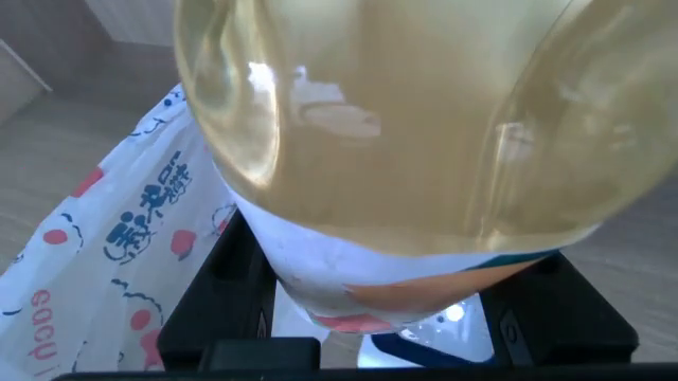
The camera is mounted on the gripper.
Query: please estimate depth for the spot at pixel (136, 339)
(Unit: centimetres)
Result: It's 27.9 cm away.
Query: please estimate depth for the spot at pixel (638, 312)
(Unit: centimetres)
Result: It's 26.9 cm away.
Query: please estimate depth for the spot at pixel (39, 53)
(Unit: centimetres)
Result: It's 52.0 cm away.
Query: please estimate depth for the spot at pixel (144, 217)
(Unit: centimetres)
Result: It's 26.1 cm away.
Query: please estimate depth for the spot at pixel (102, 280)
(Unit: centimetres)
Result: It's 23.4 cm away.
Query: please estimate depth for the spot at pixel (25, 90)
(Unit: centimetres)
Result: It's 52.2 cm away.
